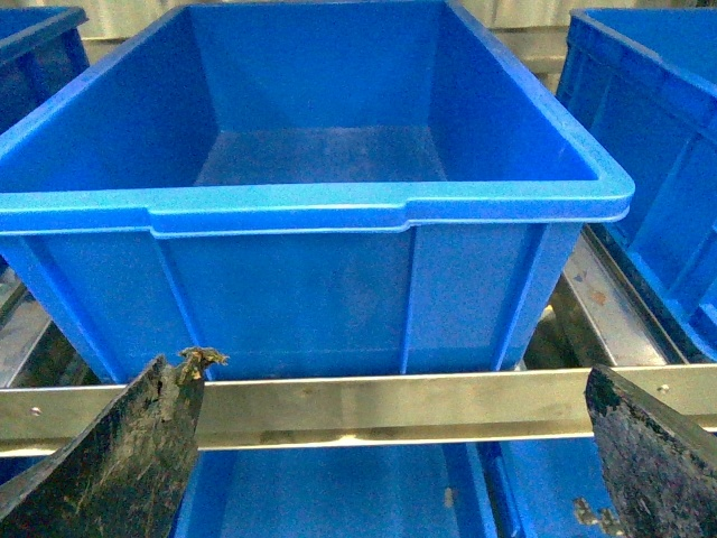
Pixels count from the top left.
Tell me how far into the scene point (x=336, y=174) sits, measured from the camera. About 565 millimeters.
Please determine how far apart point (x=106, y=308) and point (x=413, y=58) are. About 503 millimeters.
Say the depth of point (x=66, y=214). About 208 millimeters.
